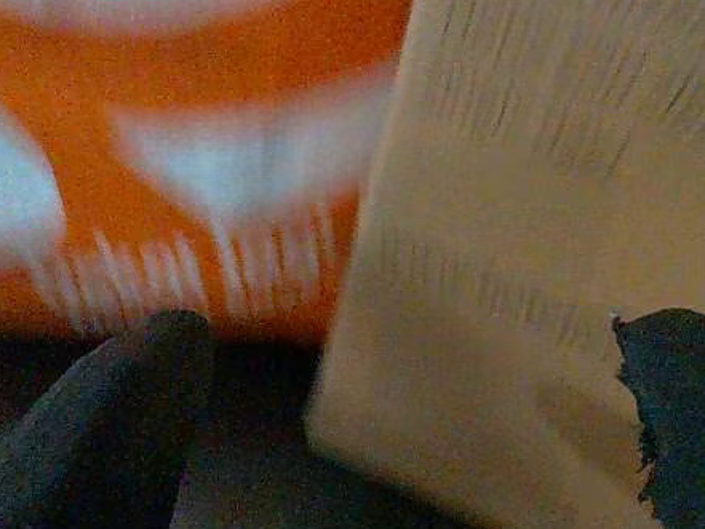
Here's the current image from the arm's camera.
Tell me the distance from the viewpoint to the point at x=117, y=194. 19.0 centimetres
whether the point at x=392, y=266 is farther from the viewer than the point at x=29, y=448 Yep
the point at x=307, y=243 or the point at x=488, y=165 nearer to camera The point at x=488, y=165
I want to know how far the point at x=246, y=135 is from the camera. 17.8 centimetres
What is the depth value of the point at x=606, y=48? 10.3 centimetres
